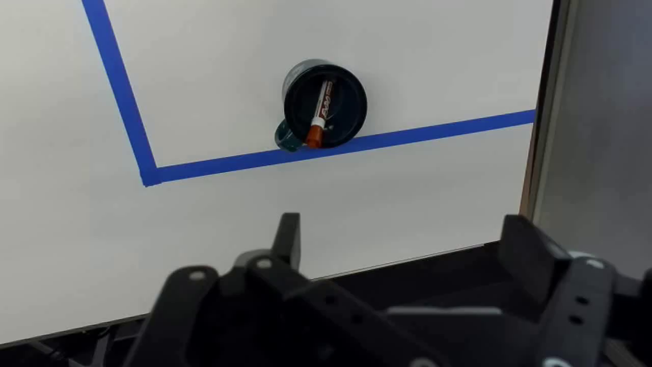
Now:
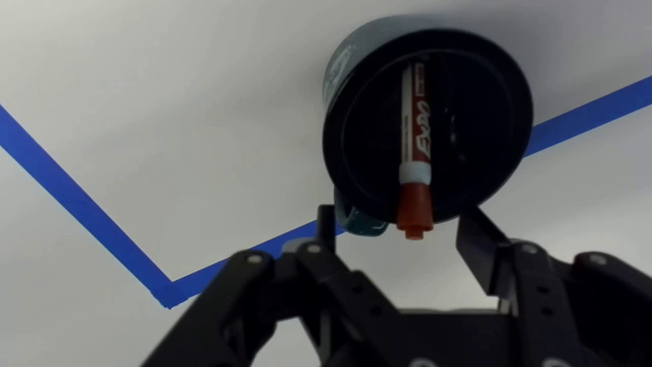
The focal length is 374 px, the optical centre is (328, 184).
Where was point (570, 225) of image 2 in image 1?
[387, 197]
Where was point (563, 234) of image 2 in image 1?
[383, 202]
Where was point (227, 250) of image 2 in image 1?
[202, 155]
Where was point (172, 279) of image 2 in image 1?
[158, 166]
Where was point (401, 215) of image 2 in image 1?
[308, 137]
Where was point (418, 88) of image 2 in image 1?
[328, 91]
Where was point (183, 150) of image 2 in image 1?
[201, 89]
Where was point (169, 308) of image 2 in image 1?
[146, 186]
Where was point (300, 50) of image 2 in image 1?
[279, 60]
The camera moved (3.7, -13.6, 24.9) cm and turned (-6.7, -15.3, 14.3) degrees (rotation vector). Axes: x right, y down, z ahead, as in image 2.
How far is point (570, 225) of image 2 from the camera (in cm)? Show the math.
Same point in image 1: (387, 197)
Lens distortion: small
Without the rotation = (387, 197) rotated by (6.7, 15.3, -14.3) degrees = (492, 123)
Shift in y = 123 - 225 = -102 px
Pixels from centre = 123 - 184 = -61 px
Depth = (focal length × move down - pixels from centre × move ahead) / shift = (374 × (-13.6) - (-61) × 24.9) / (-102) = (-5086.4 - (-1518.9)) / (-102) = -3567.5 / (-102) = 35.0 cm
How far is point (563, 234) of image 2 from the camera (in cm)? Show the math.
Same point in image 1: (383, 202)
Lens distortion: small
Without the rotation = (383, 202) rotated by (6.7, 15.3, -14.3) degrees = (489, 130)
Shift in y = 130 - 234 = -104 px
Pixels from centre = 130 - 184 = -54 px
Depth = (focal length × move down - pixels from centre × move ahead) / shift = (374 × (-13.6) - (-54) × 24.9) / (-104) = (-5086.4 - (-1344.6)) / (-104) = -3741.8 / (-104) = 36.0 cm
